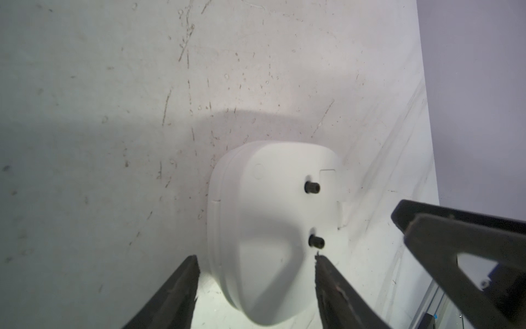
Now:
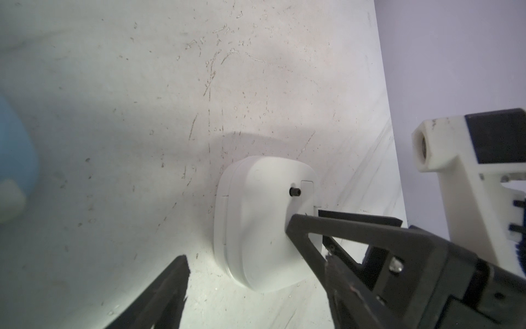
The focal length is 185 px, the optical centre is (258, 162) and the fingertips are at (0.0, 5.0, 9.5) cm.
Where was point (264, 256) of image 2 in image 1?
[272, 278]
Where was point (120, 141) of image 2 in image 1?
[57, 136]
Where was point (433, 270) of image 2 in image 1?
out of view
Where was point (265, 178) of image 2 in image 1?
[269, 174]
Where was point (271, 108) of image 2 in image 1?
[275, 74]
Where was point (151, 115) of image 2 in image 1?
[101, 95]
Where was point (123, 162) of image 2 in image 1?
[66, 166]
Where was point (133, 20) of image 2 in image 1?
out of view
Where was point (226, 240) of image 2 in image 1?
[221, 259]
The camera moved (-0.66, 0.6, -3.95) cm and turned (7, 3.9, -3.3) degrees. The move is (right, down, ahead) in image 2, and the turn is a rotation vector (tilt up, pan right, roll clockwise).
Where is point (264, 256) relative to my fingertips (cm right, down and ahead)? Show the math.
In image 1: (272, 278)
Lens distortion: small
With the camera's turn undone = (272, 278) rotated by (-7, -3.9, 3.3) degrees = (252, 312)
Parallax in y = 312 - 256 = 56 px
Pixels from centre = 312 - 162 = 150 px
Depth = (focal length × move down - pixels from centre × move ahead) / parallax = (185 × 0.6 - 150 × (-3.95)) / 56 = (111 - (-592.5)) / 56 = 703.5 / 56 = 12.6 cm
Right of the camera ≈ 0.4 cm
Down from the camera ≈ 6.0 cm
From the fingertips = (right, down, depth) - fingertips = (0.4, 6.0, 12.6) - (0.0, 5.0, 9.5) = (0.4, 1.0, 3.1) cm
Is that point where the fingertips would close? no
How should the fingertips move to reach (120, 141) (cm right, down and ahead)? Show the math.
In image 1: (57, 136)
Lens distortion: small
With the camera's turn undone = (57, 136) rotated by (-7, -3.9, 3.3) degrees = (32, 145)
Parallax in x = 32 - 120 = -88 px
Pixels from centre = 32 - 258 = -226 px
Depth = (focal length × move right - pixels from centre × move ahead) / parallax = (185 × (-0.66) - (-226) × (-3.95)) / (-88) = (-122.1 - 892.7) / (-88) = -1014.8 / (-88) = 11.5 cm
Right of the camera = (x - centre x) × depth / focal length = (120 - 258) × 11.5 / 185 = -8.6 cm
Down from the camera = (y - centre y) × depth / focal length = (141 - 162) × 11.5 / 185 = -1.3 cm
From the fingertips = (right, down, depth) - fingertips = (-8.6, -1.3, 11.5) - (0.0, 5.0, 9.5) = (-8.6, -6.3, 2.0) cm
Is that point where the fingertips would close? no
